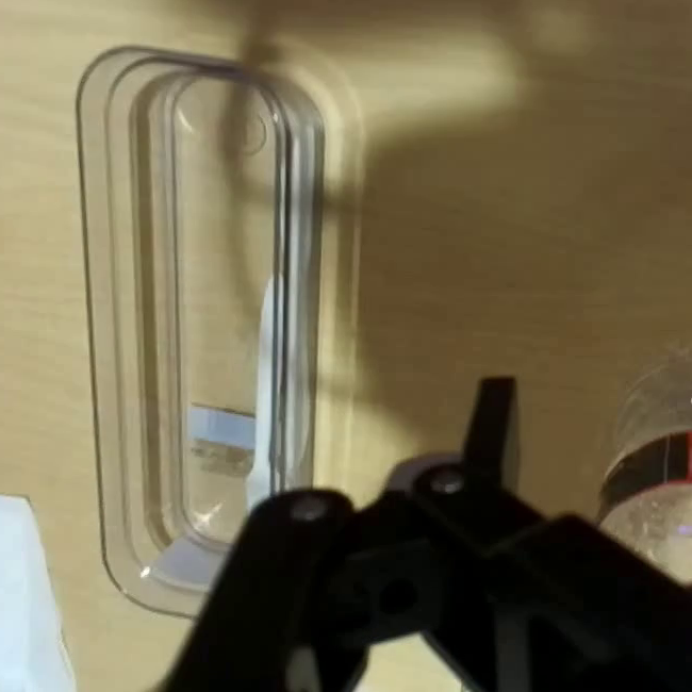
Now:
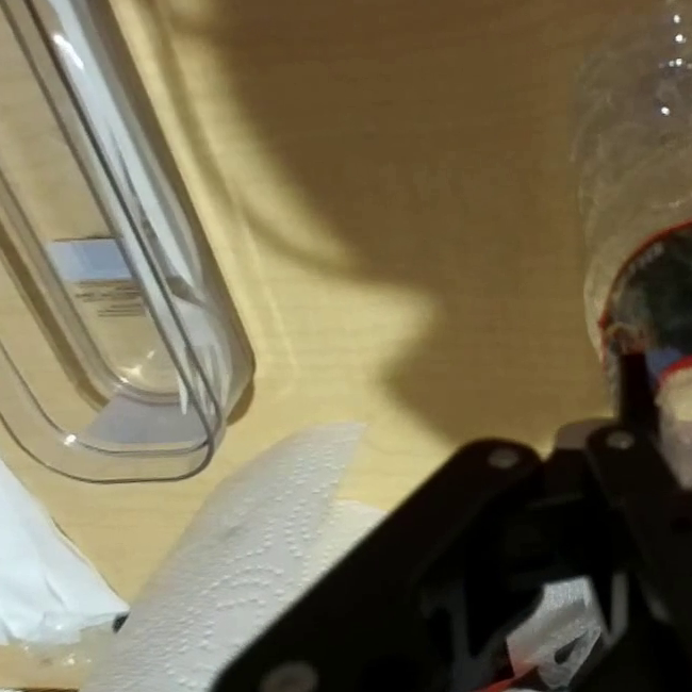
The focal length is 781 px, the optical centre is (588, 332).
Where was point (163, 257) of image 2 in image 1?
[283, 440]
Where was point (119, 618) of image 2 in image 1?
out of view
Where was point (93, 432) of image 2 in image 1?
[159, 565]
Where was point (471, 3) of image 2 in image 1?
[574, 329]
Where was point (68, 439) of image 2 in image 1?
[145, 569]
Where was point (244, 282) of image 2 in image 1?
[328, 471]
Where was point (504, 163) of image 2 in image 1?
[563, 437]
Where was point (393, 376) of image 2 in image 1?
hidden
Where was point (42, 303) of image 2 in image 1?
[156, 447]
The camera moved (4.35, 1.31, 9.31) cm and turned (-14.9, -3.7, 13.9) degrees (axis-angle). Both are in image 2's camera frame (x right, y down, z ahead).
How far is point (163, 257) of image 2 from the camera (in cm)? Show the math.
In image 1: (283, 440)
Lens distortion: small
With the camera's turn undone = (283, 440) rotated by (14.9, 3.7, -13.9) degrees = (352, 299)
Shift in x = 352 - 163 = 189 px
Pixels from centre = 352 - 588 = -236 px
Depth = (focal length * move right - pixels from centre * move ahead) / shift = (781 * 4.35 - (-236) * 9.31) / 189 = (3397.35 - (-2197.16)) / 189 = 5594.51 / 189 = 29.6 cm
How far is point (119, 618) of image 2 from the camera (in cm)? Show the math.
In image 1: out of view, so can't triangulate
Estimated depth ~ 44.6 cm
